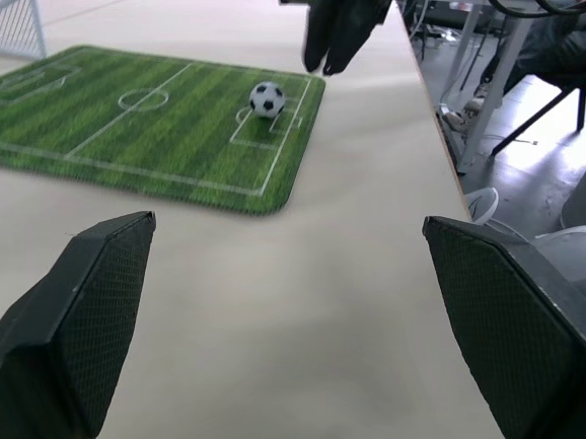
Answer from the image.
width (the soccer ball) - 2.2 cm
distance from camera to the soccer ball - 24.4 cm
